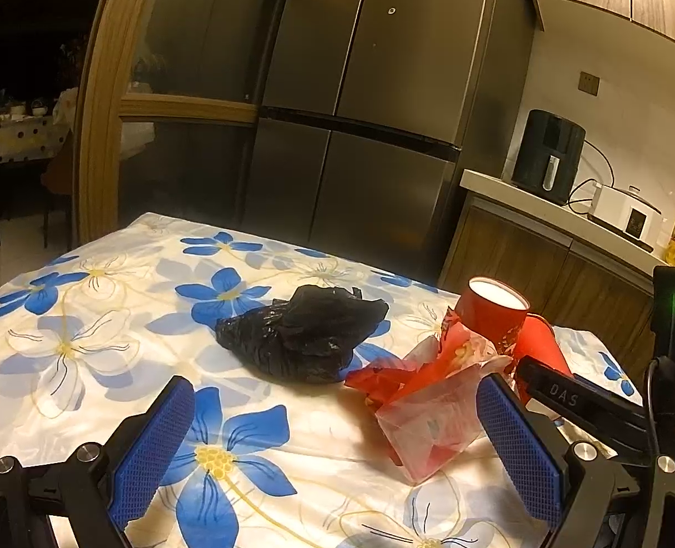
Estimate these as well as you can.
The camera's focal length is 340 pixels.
Operator: how far apart the surface at (571,312) and the surface at (545,61)
[millimeters]
Robot: roughly 1046 mm
Operator: From the camera, how far is the surface at (236,264)? [millimeters]
Robot: roughly 371 mm
Operator: please estimate depth for the surface at (473,436)
[millimeters]
Robot: roughly 164 mm
